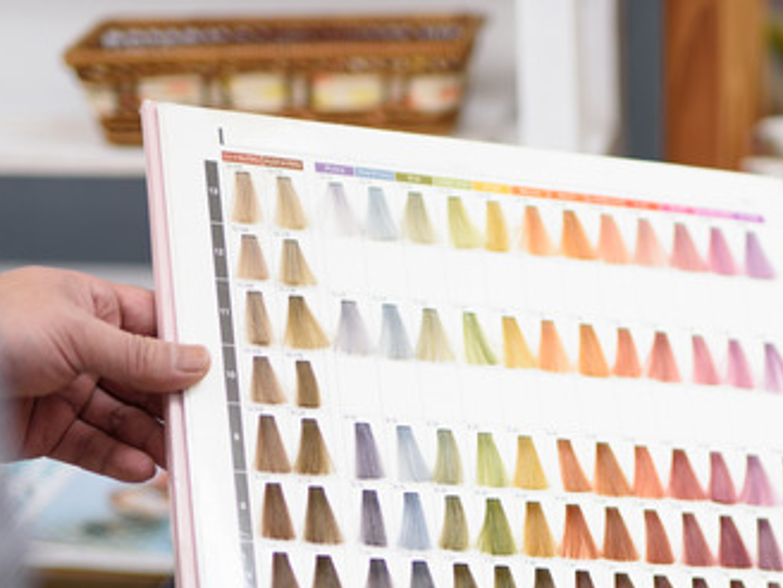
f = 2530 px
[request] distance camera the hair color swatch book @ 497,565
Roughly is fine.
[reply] 110 centimetres.
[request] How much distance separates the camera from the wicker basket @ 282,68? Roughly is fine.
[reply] 160 centimetres.
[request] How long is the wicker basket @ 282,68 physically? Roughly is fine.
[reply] 25 centimetres.
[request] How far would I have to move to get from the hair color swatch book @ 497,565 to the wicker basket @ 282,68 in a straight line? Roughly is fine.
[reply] 61 centimetres.
